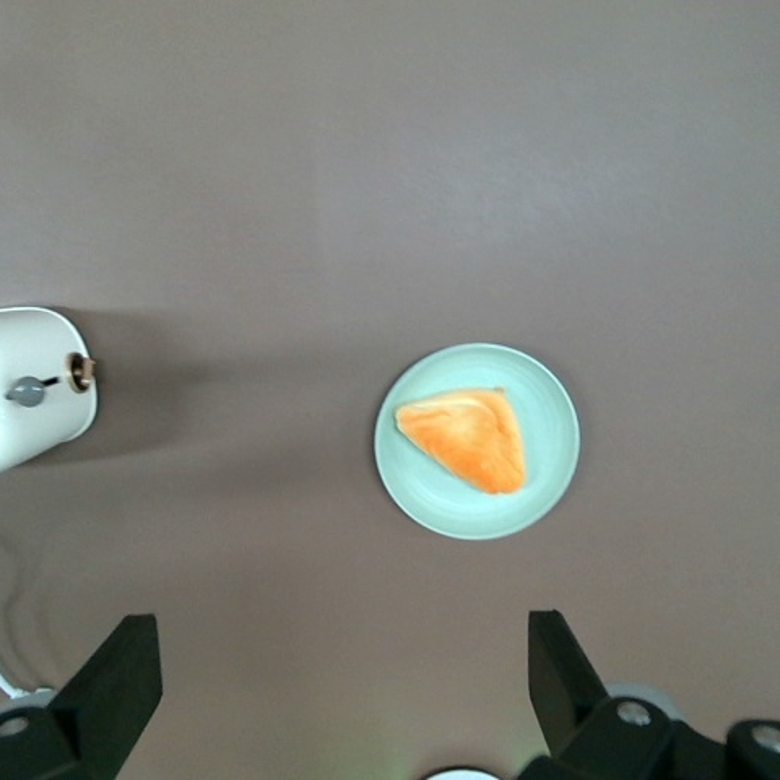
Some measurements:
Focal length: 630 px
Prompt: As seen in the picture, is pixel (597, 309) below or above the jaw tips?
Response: Pixel (597, 309) appears above the jaw tips in the picture.

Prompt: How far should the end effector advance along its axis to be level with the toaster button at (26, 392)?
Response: Something like 327 millimeters.

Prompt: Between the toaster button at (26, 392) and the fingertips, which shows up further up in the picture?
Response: In the picture, the toaster button at (26, 392) appears further up.

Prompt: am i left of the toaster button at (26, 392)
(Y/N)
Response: N

